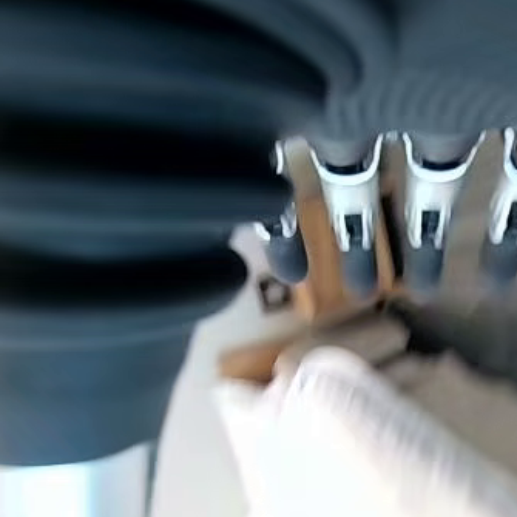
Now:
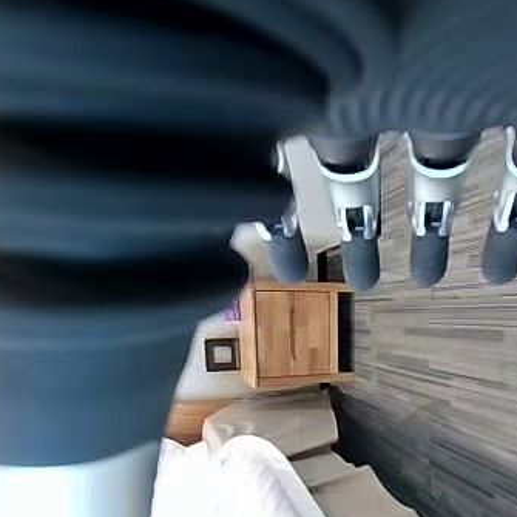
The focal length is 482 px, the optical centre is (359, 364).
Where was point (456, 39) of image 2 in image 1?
on the gripper
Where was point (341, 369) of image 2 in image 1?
[395, 284]
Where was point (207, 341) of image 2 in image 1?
[255, 287]
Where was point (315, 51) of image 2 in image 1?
on the gripper
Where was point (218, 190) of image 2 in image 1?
on the gripper
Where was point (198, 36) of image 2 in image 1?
on the gripper
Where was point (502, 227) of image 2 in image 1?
moved
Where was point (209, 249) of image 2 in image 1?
on the gripper
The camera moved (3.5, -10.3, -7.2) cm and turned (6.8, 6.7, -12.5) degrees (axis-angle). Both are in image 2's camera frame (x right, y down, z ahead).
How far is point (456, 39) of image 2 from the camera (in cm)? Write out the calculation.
In image 1: it moves with the camera, so can't triangulate
Depth ≈ 7.0 cm
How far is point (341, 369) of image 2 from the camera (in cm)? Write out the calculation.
In image 1: (395, 284)
Lens distortion: small
Without the rotation = (395, 284) rotated by (-6.8, -6.7, 12.5) degrees = (349, 345)
Shift in y = 345 - 369 = -24 px
Pixels from centre = 345 - 364 = -19 px
Depth = (focal length × move down - pixels from centre × move ahead) / shift = (482 × (-10.3) - (-19) × (-7.2)) / (-24) = (-4964.6 - 136.8) / (-24) = -5101.4 / (-24) = 212.6 cm
